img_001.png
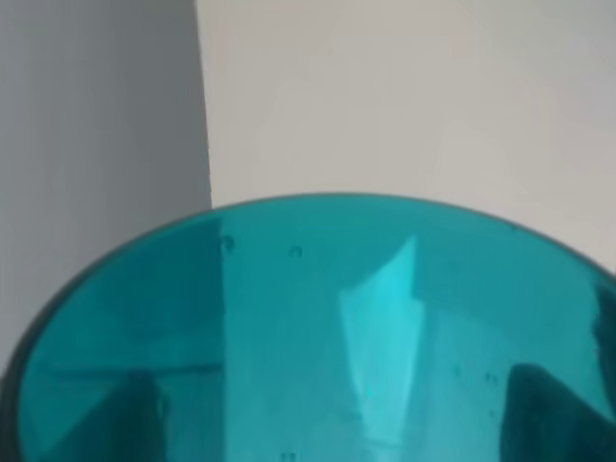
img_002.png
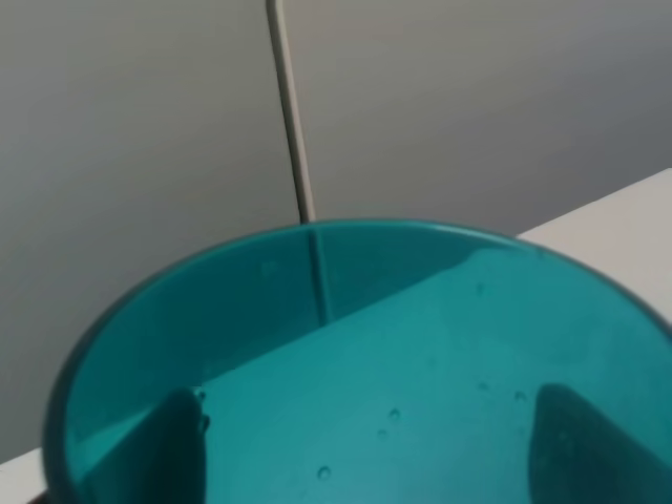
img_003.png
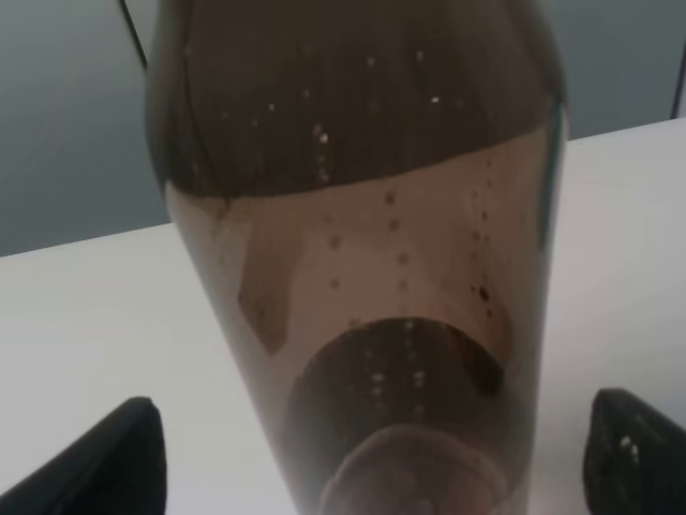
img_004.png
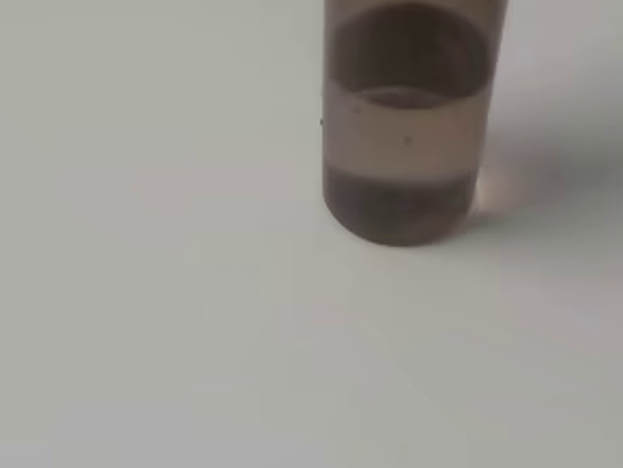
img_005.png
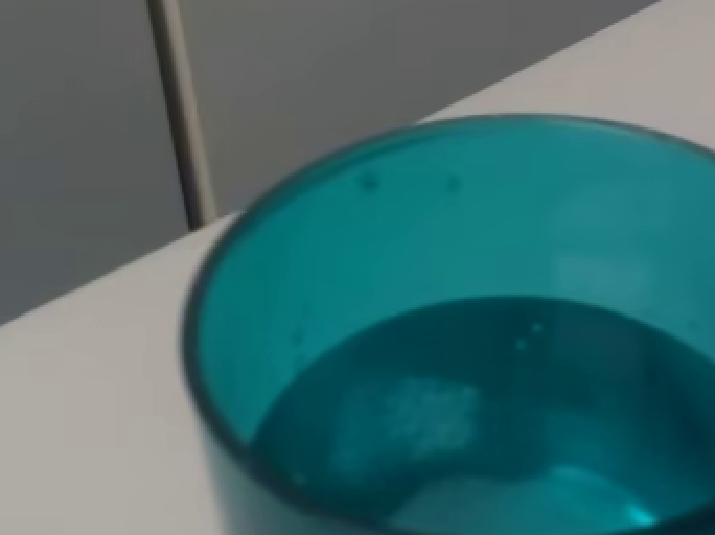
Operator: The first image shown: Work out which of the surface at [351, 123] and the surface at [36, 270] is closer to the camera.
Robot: the surface at [351, 123]
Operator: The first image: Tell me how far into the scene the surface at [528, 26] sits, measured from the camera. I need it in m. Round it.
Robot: 0.27 m
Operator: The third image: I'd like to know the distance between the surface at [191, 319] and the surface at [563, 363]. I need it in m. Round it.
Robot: 0.16 m
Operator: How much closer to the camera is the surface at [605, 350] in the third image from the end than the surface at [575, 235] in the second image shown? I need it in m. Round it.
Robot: 0.07 m
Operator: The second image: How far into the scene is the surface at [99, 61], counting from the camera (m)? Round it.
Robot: 0.32 m
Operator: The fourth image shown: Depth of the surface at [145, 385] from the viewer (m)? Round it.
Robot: 0.46 m
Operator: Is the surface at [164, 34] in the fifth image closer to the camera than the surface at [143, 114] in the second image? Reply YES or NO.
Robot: NO
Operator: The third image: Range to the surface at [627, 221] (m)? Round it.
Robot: 0.31 m
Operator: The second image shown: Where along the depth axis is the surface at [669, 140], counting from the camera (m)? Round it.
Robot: 0.53 m
